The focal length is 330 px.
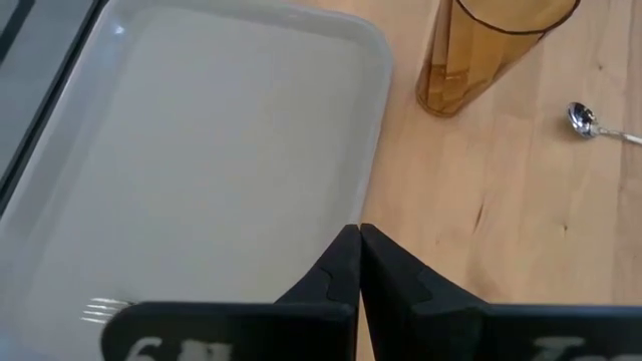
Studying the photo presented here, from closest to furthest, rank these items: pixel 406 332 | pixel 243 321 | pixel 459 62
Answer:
pixel 243 321 < pixel 406 332 < pixel 459 62

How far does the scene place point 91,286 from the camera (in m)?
0.33

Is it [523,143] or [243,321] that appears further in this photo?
[523,143]

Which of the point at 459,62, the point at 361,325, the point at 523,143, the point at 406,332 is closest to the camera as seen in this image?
the point at 406,332

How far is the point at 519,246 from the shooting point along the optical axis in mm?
333

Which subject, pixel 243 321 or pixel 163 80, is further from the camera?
pixel 163 80

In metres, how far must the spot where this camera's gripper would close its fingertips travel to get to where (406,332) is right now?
0.05

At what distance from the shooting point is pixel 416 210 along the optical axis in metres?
0.34

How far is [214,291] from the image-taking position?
1.071ft

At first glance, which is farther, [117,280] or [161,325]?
[117,280]

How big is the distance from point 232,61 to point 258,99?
6.2 cm

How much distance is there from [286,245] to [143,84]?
259 mm

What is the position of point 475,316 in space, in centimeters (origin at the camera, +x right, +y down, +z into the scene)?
(1.7, 1.5, 3.7)

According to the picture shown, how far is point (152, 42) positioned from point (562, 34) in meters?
0.50

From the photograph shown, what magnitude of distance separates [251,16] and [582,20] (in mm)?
410

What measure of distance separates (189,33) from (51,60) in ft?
0.53

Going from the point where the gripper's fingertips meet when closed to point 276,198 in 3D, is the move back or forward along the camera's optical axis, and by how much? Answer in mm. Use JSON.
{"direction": "forward", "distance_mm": 240}

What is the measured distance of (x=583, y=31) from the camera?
1.288 feet

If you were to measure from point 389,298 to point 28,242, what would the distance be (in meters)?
0.42

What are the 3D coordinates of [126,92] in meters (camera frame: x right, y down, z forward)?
(-0.235, -0.109, 0.384)

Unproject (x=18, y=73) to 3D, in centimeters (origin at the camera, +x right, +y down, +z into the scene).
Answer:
(-36.3, -13.2, 38.2)

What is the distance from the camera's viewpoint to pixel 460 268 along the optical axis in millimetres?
329

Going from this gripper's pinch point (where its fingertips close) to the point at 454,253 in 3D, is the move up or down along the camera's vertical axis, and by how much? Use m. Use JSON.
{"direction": "down", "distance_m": 0.052}

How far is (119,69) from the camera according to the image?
39.2cm

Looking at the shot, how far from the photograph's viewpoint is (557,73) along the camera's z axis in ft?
1.25

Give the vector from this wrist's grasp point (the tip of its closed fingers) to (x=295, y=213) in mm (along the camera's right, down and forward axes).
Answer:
(-40, 11, 235)

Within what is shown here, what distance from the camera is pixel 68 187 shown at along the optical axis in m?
0.36
